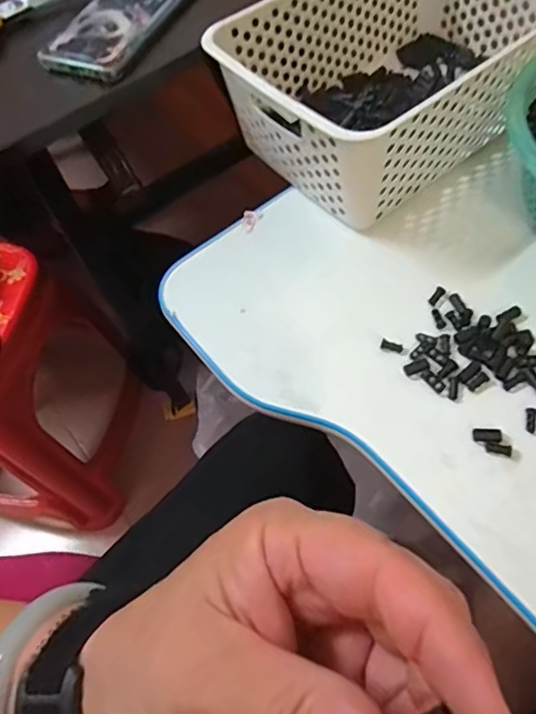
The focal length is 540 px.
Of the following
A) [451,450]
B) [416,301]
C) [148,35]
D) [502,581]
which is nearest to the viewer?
[502,581]

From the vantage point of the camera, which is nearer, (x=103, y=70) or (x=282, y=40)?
(x=103, y=70)

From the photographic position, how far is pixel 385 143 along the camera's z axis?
0.379m

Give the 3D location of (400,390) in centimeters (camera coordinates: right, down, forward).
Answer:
(9.5, 2.3, 38.7)

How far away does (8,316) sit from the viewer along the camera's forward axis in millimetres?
739

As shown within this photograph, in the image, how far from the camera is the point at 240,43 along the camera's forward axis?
47.7 cm

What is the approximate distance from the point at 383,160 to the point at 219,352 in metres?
0.191

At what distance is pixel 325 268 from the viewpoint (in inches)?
17.62

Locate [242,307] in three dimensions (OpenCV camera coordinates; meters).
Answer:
(-0.020, -0.040, 0.439)

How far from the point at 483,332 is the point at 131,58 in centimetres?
36.2

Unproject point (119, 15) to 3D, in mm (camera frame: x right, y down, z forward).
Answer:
(-130, -300, 467)

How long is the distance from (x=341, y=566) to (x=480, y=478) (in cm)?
24.3

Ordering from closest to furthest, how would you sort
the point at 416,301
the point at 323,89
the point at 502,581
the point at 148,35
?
1. the point at 502,581
2. the point at 416,301
3. the point at 148,35
4. the point at 323,89

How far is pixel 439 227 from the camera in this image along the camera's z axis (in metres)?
0.459

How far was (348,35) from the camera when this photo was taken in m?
0.540

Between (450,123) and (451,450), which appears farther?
(450,123)

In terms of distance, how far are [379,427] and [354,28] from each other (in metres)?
0.422

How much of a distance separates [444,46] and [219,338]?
1.442ft

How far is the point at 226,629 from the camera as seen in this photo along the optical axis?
0.486 feet

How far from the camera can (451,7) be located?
1.849 ft

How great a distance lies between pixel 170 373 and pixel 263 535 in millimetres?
893

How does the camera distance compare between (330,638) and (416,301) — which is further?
(416,301)

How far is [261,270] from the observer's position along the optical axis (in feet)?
1.496
